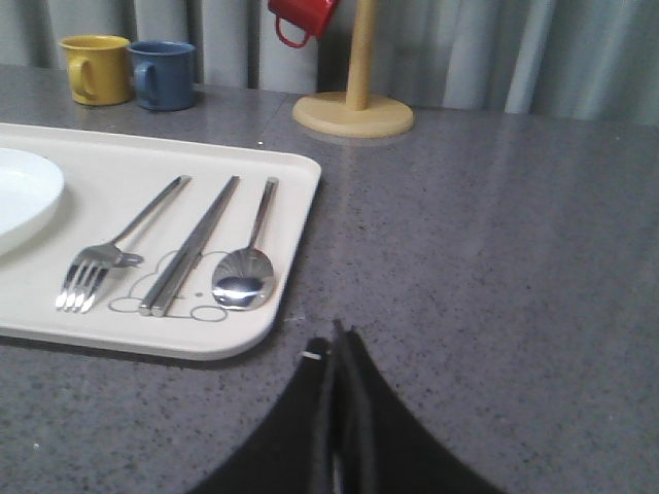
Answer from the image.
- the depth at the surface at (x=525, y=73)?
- 65.5 cm
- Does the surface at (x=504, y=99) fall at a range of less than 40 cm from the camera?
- no
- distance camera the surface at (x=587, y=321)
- 30.6 cm
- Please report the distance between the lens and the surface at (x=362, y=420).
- 7.8 cm
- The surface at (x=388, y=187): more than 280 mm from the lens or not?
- yes
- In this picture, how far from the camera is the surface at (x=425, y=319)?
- 29.8 cm
